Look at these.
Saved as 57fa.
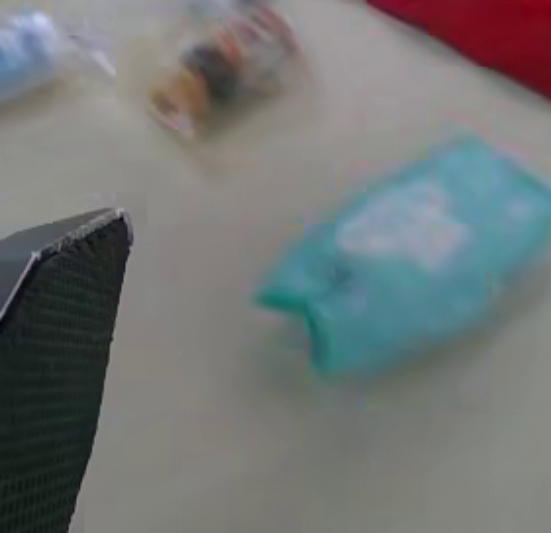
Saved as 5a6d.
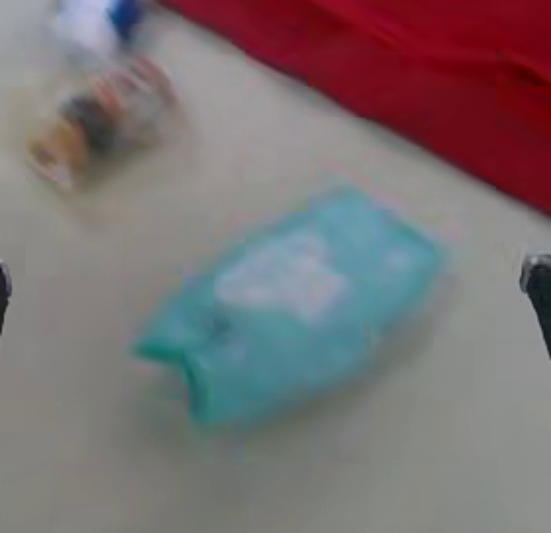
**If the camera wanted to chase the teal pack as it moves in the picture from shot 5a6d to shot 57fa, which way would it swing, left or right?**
right

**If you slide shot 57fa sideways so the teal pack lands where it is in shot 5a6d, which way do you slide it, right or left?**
left

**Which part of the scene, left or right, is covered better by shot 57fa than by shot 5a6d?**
left

